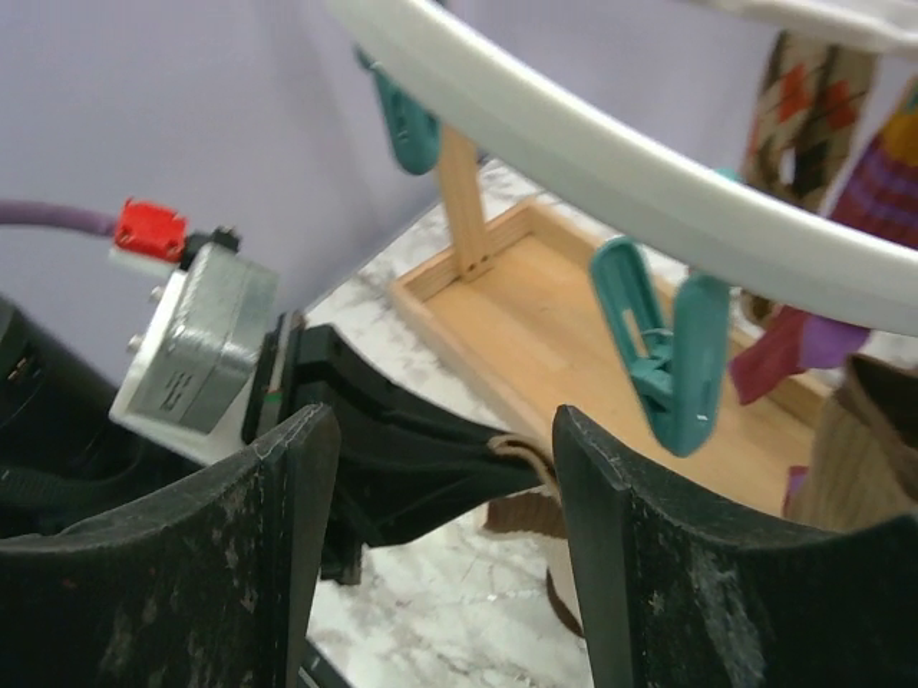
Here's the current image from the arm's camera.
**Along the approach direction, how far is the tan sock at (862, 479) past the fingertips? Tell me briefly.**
Roughly 1.9 cm ahead of the tips.

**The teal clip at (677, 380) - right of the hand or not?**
Yes.

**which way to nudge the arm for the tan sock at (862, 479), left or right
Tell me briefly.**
Right, I think.

